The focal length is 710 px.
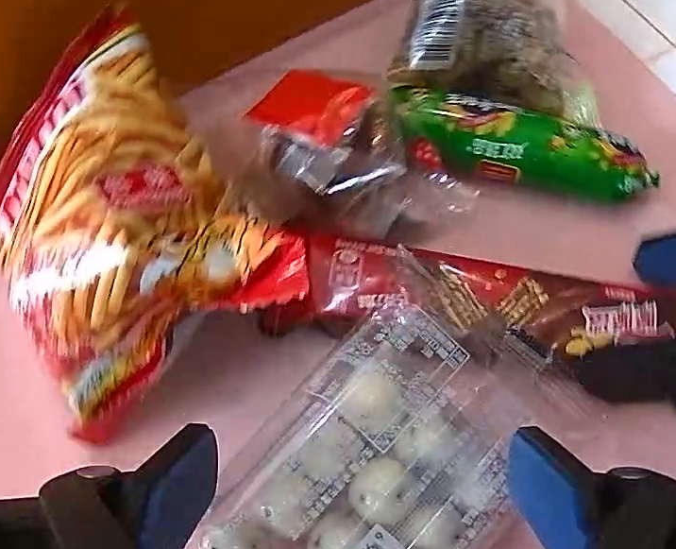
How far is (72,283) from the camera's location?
13.0 cm

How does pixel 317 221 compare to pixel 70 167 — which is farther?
pixel 317 221

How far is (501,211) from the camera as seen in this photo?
0.653 ft

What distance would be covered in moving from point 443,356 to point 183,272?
0.204ft

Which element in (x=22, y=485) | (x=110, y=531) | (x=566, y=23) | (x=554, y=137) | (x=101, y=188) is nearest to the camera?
(x=110, y=531)

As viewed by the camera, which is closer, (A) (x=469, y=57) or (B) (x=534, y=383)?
(B) (x=534, y=383)

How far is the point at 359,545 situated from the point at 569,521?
0.052 metres

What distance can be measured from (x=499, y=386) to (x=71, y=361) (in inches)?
3.76

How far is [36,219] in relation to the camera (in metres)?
0.139

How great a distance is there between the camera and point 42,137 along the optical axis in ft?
0.473

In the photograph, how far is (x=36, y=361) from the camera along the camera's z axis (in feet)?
0.581

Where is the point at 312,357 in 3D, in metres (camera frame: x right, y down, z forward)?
(-0.006, 0.021, 0.179)

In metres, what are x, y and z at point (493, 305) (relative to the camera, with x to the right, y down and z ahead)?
(0.037, 0.007, 0.167)

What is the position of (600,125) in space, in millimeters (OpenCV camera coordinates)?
(86, -49, 217)

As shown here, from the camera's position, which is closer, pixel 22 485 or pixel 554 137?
pixel 22 485

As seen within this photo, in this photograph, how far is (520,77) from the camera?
0.192 meters

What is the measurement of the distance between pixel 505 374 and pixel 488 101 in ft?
0.258

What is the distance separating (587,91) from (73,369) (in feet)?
0.573

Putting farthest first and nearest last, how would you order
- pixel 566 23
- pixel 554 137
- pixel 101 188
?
pixel 566 23 → pixel 554 137 → pixel 101 188

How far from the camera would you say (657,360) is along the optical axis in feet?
0.464

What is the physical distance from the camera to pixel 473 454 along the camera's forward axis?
5.94 inches

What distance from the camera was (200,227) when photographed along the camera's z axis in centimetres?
13.9

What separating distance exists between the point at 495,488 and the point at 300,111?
98mm
